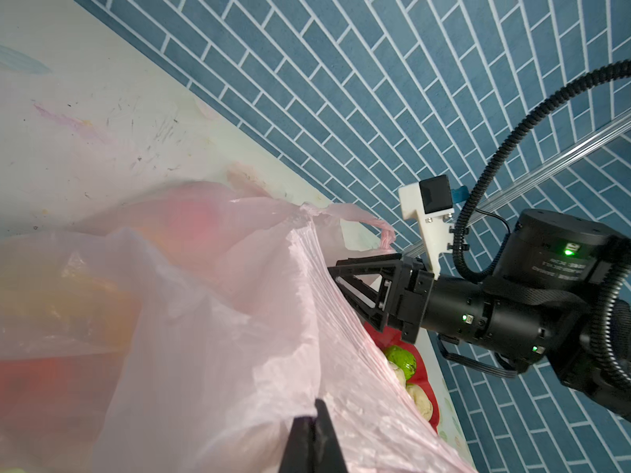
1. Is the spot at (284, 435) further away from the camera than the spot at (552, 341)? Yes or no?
No
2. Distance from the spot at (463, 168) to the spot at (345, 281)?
738 mm
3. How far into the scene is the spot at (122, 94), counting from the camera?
432 mm
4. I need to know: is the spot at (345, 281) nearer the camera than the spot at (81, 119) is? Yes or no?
Yes
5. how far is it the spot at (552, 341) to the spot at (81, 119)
576 mm
